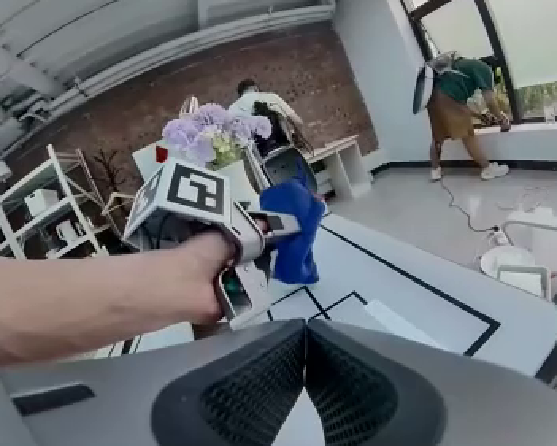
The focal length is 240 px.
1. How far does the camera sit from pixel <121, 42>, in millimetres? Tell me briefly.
About 2145 millimeters.
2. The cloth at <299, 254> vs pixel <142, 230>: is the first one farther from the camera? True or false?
true
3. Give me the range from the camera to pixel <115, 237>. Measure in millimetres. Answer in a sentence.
It's 2730 millimeters away.
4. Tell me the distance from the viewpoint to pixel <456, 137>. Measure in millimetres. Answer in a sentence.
That's 1794 millimeters.
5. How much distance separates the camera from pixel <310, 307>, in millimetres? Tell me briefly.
Approximately 308 millimeters.
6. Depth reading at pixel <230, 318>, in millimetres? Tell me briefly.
Somewhere near 210 millimeters.
